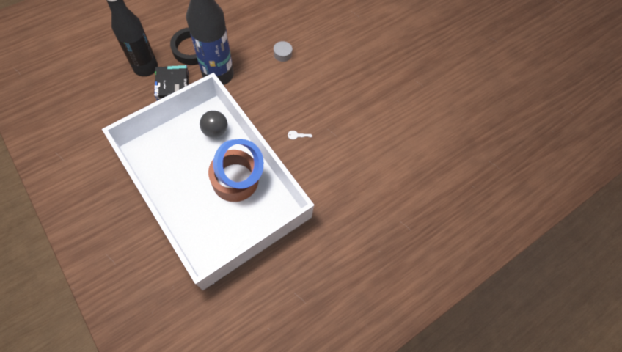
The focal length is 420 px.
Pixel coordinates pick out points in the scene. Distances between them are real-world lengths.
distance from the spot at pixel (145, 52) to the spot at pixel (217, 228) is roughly 436 mm
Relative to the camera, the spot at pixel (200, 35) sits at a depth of 846 mm.
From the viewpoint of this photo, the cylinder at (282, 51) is 1028 mm away.
